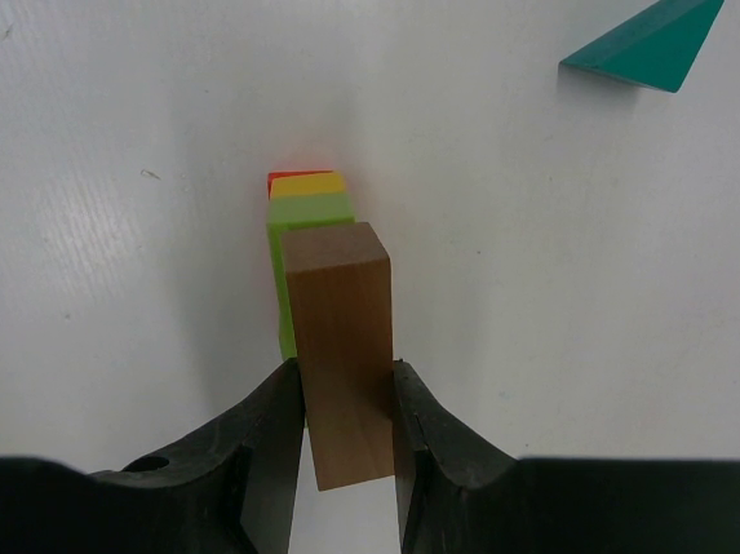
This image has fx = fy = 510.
remaining gripper advance to the teal peaked block: 3.5 inches
